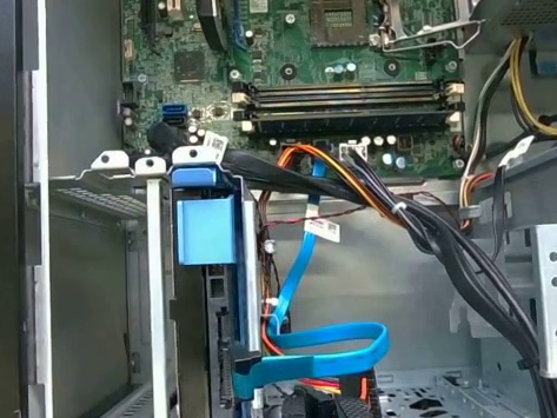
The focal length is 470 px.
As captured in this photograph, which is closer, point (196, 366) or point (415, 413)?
point (196, 366)

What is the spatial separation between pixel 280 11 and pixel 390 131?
0.12 m

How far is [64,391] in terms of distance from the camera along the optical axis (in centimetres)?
22.0

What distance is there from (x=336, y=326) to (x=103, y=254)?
0.17 metres

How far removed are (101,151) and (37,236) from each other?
0.12 metres

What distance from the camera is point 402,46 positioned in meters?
0.34

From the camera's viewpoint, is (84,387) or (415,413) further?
(415,413)

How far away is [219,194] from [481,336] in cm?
18.7

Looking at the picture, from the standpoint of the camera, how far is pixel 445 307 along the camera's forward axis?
33.9 centimetres

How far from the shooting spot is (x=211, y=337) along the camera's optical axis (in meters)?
0.19

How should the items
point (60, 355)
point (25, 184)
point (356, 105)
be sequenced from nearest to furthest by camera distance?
point (25, 184) → point (60, 355) → point (356, 105)

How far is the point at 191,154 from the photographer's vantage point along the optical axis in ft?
0.65

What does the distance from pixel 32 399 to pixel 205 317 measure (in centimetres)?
7.1

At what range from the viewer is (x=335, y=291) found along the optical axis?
344 millimetres

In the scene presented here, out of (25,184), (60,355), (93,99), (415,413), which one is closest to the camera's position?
(25,184)

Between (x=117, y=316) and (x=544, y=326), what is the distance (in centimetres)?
25.6

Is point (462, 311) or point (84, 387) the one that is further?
point (462, 311)

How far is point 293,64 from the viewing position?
34.6 centimetres

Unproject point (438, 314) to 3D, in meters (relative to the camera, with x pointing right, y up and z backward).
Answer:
(0.119, -0.079, -0.339)

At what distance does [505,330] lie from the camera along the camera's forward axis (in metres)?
0.21

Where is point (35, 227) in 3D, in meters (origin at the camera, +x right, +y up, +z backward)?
(-0.093, -0.007, -0.182)

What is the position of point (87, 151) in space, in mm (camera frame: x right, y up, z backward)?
(-109, 33, -273)

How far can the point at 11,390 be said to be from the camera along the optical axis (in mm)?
168
